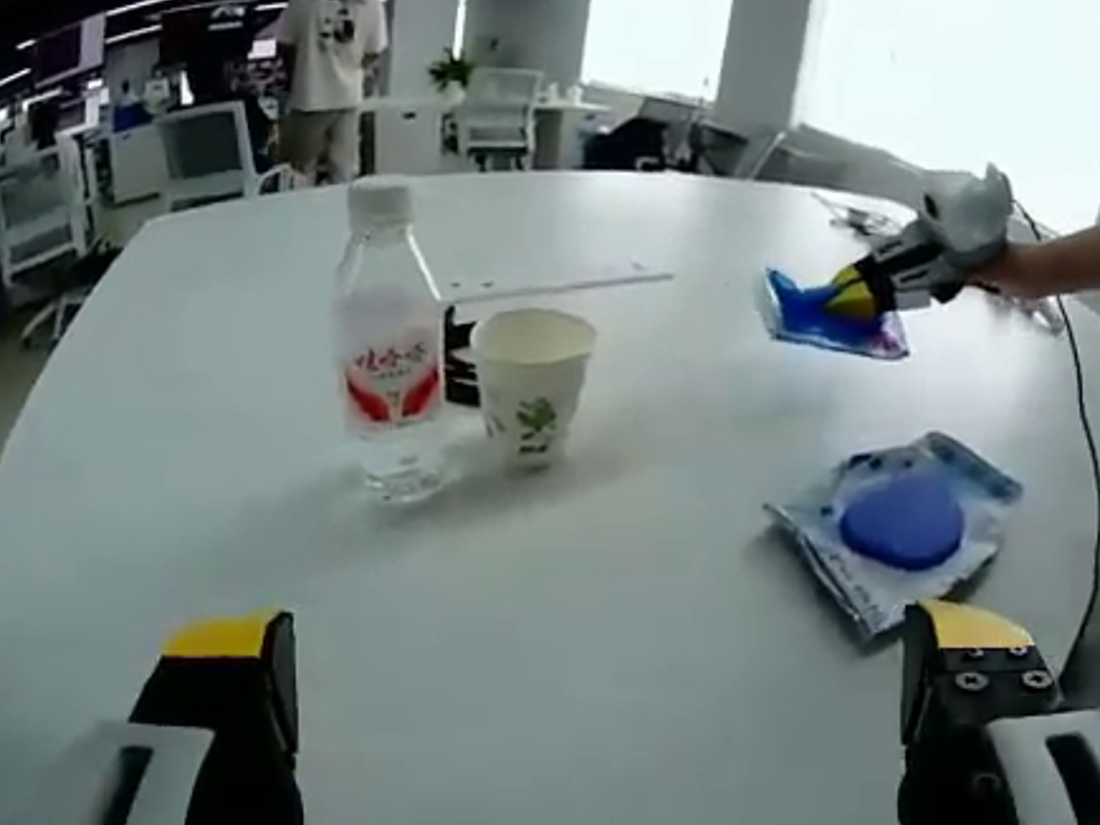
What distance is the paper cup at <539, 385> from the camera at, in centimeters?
29.0 centimeters

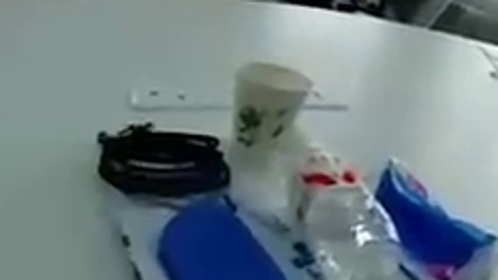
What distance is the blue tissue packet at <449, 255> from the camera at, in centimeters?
35.7 centimeters

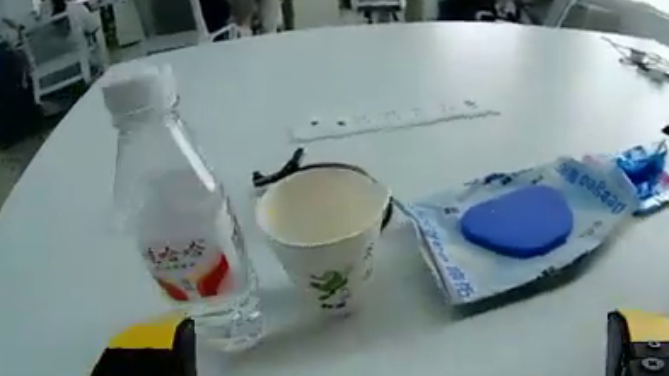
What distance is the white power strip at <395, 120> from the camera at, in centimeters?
46.5 centimeters

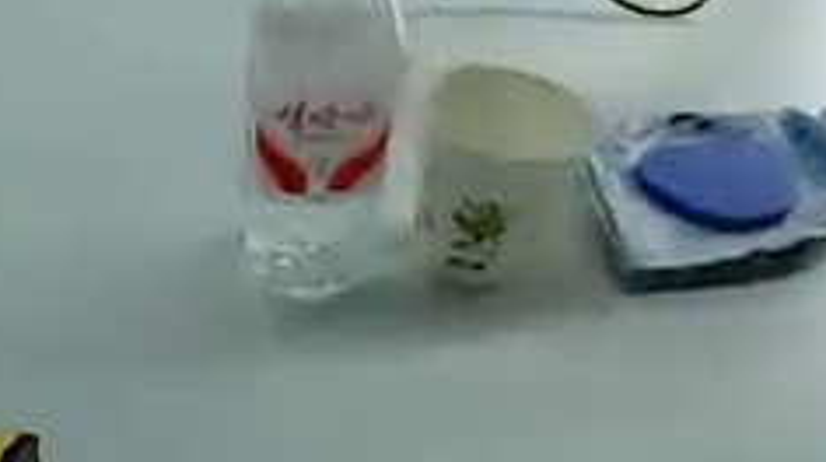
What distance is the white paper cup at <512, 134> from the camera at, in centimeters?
30.6 centimeters

